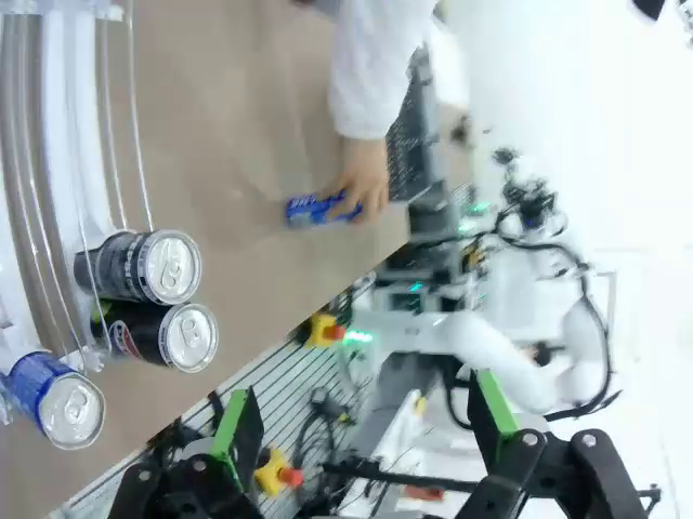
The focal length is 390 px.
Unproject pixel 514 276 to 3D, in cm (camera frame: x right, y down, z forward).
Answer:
(146.5, 9.4, 323.7)

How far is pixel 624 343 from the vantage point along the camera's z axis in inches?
144.41

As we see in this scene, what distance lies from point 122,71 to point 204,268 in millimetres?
268

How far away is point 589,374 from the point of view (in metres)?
0.78

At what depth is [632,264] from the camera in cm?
342.6

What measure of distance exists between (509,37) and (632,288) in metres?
2.97

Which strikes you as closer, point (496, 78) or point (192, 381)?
point (192, 381)

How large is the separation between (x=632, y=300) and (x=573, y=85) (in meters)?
2.37

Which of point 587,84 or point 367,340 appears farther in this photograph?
point 587,84

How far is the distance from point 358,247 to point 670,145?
3981 millimetres

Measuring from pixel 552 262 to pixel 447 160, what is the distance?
5.488ft

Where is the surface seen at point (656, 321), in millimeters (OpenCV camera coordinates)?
(3424, 622, 3374)

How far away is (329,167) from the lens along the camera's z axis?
0.77 metres

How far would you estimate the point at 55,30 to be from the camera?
0.854 ft

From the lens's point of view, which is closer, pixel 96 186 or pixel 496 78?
pixel 96 186

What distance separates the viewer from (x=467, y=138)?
3.10 metres

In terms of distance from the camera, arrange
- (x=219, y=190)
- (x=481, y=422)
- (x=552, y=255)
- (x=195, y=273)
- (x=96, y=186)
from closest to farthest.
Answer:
(x=481, y=422) < (x=195, y=273) < (x=96, y=186) < (x=219, y=190) < (x=552, y=255)

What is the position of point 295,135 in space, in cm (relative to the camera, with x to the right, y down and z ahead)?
(-9.2, -22.8, 66.1)

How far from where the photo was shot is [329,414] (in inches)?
38.56

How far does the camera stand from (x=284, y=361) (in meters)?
0.86

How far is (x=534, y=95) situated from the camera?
11.258ft

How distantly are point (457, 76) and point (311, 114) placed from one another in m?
2.84

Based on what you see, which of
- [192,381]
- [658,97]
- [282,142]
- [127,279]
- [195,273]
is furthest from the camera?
[658,97]
